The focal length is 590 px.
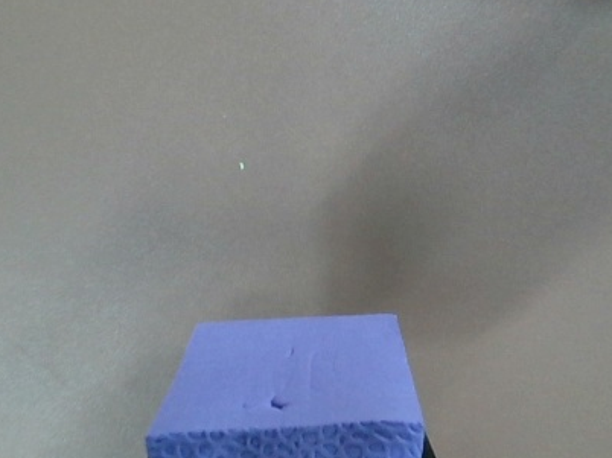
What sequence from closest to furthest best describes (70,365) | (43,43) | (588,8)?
(588,8) < (43,43) < (70,365)

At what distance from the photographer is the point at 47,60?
235mm

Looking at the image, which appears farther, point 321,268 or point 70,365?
point 70,365

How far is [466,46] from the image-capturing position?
219 millimetres

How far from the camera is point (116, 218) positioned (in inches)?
9.72

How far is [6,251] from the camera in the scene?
0.835 ft

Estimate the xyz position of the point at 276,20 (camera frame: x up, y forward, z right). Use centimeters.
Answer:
(7.9, 22.3, -1.1)

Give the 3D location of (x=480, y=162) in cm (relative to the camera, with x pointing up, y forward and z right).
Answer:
(2.6, 22.8, 6.8)

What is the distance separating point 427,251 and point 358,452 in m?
0.13

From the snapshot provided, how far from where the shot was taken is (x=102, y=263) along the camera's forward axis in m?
0.25

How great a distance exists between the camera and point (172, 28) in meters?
0.23

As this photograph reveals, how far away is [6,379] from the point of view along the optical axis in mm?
268

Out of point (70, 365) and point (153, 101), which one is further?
point (70, 365)

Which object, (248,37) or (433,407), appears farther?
(433,407)

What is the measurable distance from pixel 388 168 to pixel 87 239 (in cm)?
12.8

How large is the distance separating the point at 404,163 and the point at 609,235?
8.8 cm

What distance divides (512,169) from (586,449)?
129mm

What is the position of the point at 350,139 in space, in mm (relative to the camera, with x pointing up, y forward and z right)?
(35, 231, 18)

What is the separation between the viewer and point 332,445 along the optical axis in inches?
4.62

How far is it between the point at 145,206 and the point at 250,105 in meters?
0.06

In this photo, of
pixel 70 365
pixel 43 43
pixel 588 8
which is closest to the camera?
pixel 588 8

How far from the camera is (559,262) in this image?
0.23 meters

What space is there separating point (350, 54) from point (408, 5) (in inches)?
1.09
